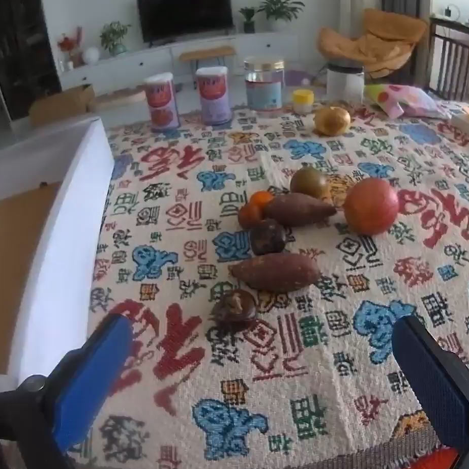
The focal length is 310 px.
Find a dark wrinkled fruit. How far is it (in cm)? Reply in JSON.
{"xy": [268, 235], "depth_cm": 33.3}
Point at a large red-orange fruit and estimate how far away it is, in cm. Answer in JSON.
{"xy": [370, 205], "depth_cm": 33.5}
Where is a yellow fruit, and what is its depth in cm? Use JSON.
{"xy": [333, 120], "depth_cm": 55.4}
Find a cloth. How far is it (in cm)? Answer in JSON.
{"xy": [304, 398], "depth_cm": 23.6}
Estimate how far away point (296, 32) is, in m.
2.625
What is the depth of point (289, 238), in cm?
38.0
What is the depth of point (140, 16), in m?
2.307
